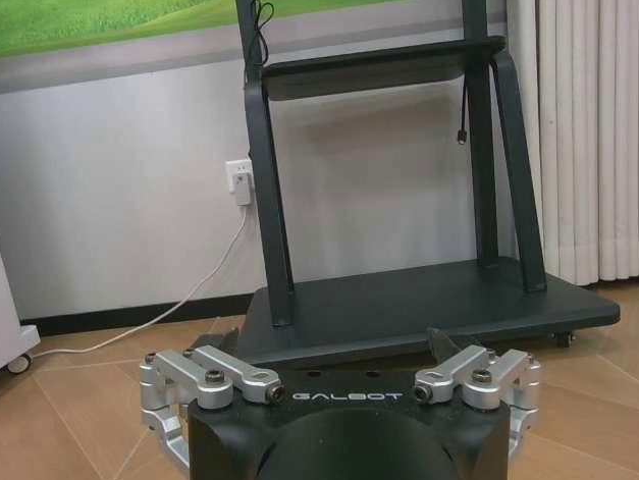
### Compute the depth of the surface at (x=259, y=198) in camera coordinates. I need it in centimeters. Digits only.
80.0

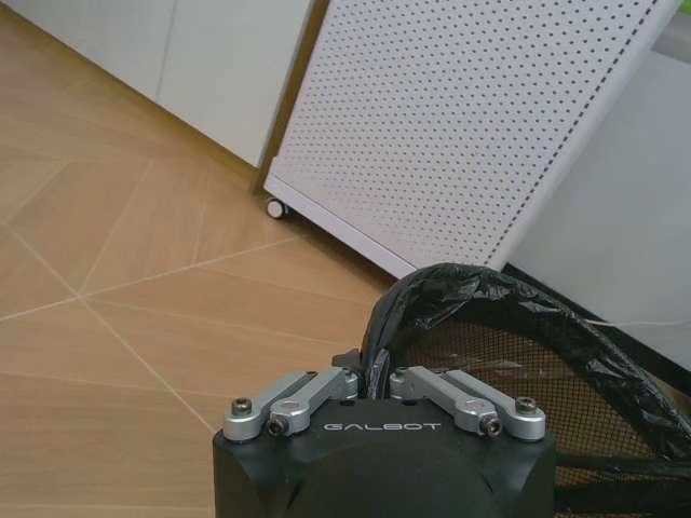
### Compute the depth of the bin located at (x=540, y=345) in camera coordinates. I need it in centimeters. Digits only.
28.5

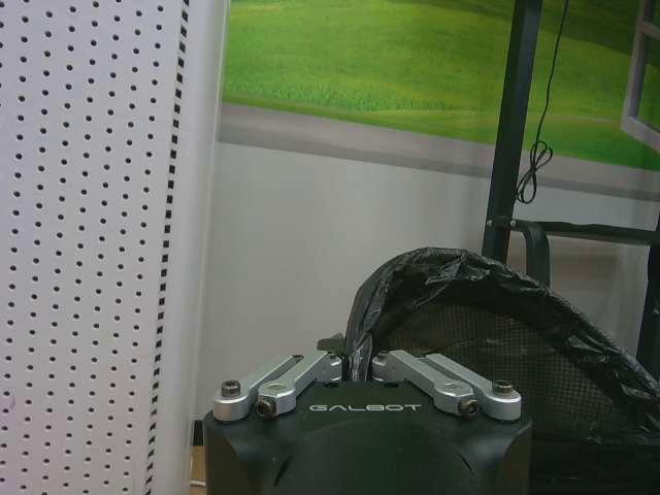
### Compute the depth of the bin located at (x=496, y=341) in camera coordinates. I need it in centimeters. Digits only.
30.4

